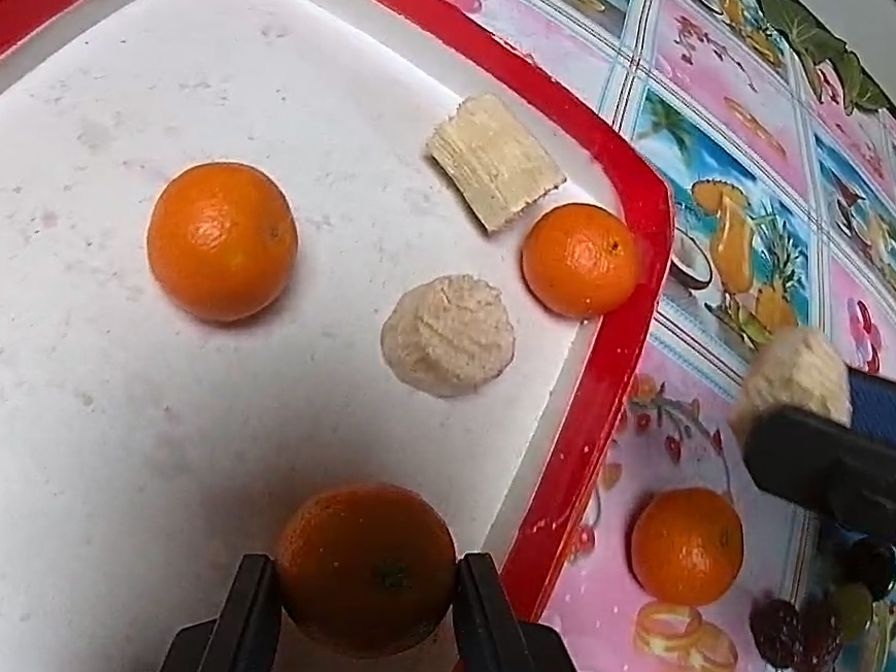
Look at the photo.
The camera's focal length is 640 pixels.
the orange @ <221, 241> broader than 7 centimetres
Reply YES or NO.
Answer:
NO.
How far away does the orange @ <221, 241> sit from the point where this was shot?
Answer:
127 millimetres.
